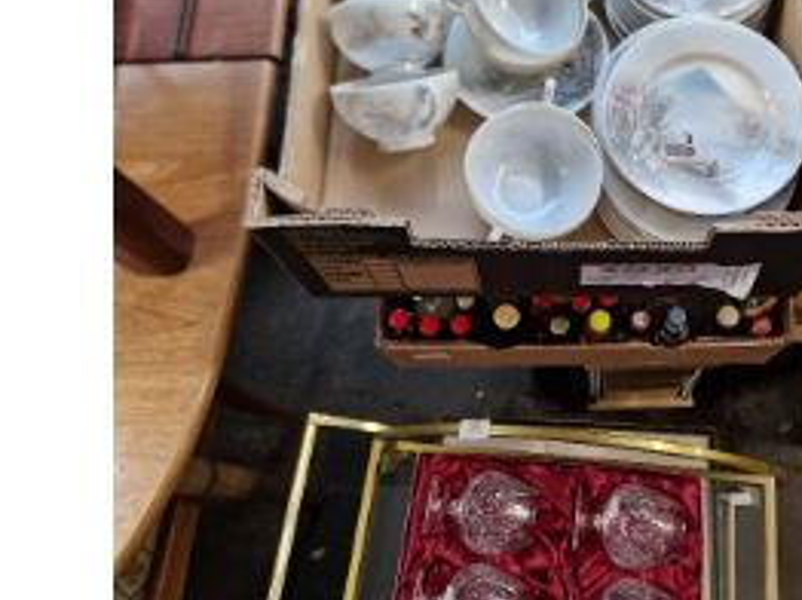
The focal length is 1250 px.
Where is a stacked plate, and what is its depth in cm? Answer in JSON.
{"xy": [696, 130], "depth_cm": 114.2}
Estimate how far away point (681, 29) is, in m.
1.148
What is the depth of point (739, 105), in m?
1.151
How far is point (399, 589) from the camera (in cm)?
118.7
